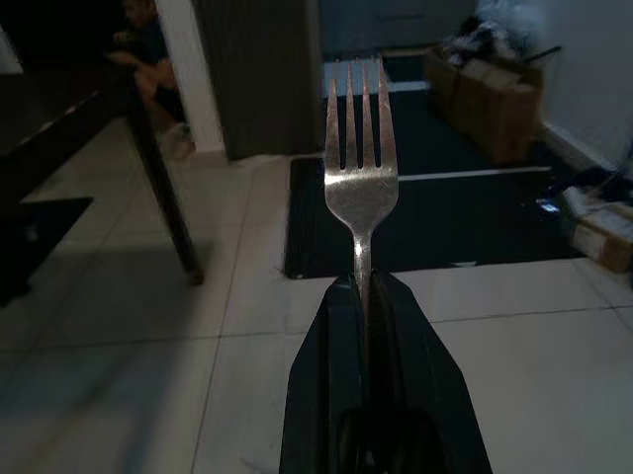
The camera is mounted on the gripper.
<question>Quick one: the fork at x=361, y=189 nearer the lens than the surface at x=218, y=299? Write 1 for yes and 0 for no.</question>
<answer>1</answer>
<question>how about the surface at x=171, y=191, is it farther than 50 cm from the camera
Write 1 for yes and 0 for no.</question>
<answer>1</answer>
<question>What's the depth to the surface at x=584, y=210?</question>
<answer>About 122.5 cm</answer>
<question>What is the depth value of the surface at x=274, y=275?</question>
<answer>About 123.1 cm</answer>
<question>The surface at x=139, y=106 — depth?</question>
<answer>About 91.2 cm</answer>
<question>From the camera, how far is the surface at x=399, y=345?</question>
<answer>About 7.5 cm</answer>
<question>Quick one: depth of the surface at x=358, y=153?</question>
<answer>About 13.5 cm</answer>
